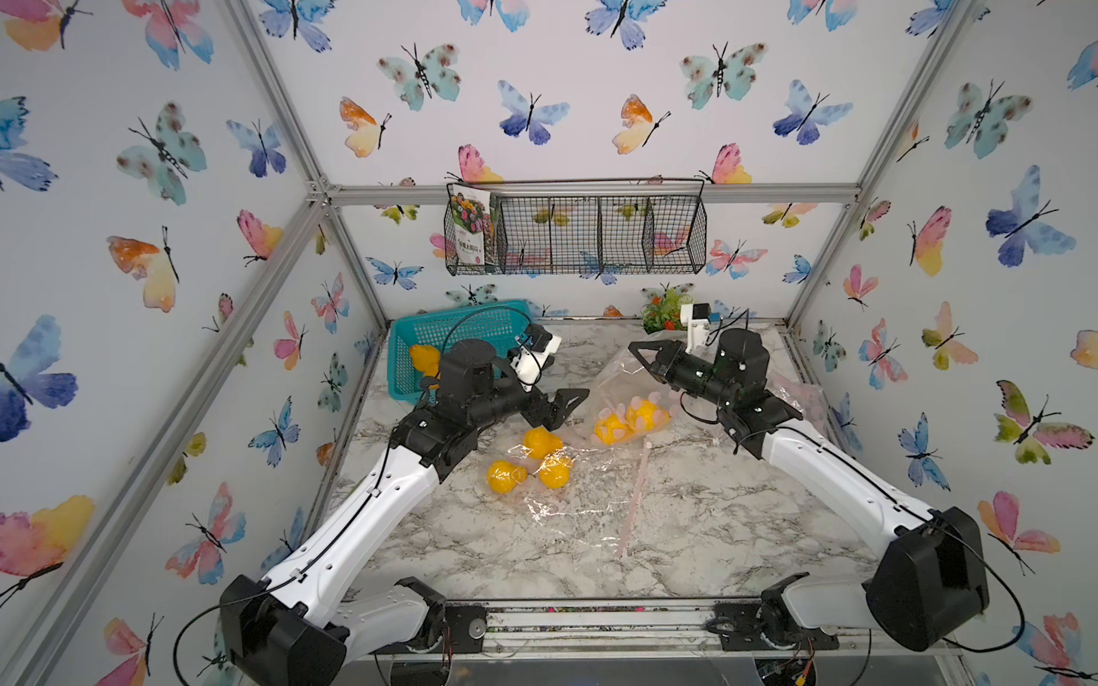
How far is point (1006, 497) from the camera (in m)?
0.655
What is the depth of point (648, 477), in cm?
94.0
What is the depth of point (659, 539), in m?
0.854
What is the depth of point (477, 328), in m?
1.158
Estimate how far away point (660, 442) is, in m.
0.996
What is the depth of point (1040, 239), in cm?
60.5
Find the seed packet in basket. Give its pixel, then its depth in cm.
(470, 217), 90.8 cm
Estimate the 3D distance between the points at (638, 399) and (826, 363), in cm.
62.5
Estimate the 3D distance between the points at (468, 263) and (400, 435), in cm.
54.8
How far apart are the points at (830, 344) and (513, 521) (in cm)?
89.7
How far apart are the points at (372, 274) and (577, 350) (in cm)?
58.0
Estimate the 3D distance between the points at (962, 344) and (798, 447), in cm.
44.5
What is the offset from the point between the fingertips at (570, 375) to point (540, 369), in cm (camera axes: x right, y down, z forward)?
-5.0, -1.0, 1.5
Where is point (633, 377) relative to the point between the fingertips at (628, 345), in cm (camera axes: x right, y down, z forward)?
1.2, 5.6, 1.9
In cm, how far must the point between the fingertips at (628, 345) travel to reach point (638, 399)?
11.9
